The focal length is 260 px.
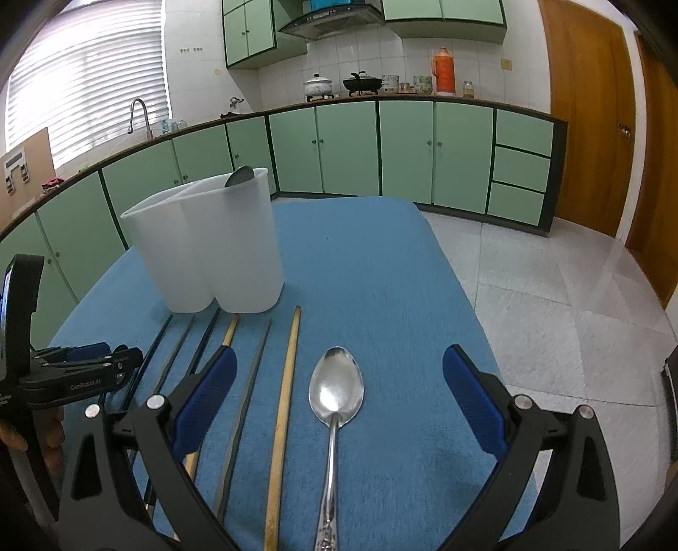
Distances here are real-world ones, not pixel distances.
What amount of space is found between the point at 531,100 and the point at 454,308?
2.070 m

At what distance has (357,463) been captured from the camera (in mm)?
125

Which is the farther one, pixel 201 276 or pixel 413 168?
pixel 413 168

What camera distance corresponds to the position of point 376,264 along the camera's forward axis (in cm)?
28.8

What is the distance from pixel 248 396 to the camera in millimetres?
165

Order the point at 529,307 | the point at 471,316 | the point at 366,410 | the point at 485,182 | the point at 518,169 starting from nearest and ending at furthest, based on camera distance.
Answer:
1. the point at 366,410
2. the point at 471,316
3. the point at 529,307
4. the point at 518,169
5. the point at 485,182

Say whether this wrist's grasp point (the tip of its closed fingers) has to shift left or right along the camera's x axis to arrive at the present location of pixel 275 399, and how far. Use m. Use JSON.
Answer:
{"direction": "left", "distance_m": 0.047}

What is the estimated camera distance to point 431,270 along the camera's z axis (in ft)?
0.893

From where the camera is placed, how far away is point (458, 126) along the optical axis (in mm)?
1213

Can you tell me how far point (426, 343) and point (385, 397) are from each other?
2.28 inches

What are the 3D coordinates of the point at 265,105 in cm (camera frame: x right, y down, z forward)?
(-78.8, -181.6, 222.4)

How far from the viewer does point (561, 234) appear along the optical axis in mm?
1321

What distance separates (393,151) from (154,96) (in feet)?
6.189

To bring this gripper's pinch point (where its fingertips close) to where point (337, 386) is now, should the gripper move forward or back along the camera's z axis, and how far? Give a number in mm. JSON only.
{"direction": "forward", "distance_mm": 28}

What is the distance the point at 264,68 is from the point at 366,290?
2873 mm

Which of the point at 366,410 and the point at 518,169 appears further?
the point at 518,169

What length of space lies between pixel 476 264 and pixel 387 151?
0.915m

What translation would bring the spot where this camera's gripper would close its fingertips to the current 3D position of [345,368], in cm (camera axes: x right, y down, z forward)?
(0.2, 2.3, 3.6)

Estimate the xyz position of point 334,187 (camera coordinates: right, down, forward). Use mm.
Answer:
(-47, -677, 1873)

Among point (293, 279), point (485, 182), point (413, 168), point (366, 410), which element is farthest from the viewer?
point (413, 168)

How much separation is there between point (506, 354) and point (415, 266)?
27.15 inches

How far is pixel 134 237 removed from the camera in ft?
0.622

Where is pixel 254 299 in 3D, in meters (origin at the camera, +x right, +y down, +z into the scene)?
(-0.080, 0.020, 0.232)

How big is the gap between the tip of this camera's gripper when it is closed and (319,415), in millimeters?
57

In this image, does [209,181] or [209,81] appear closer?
[209,181]

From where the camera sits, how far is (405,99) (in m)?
1.259

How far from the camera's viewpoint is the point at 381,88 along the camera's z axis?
58.84 inches
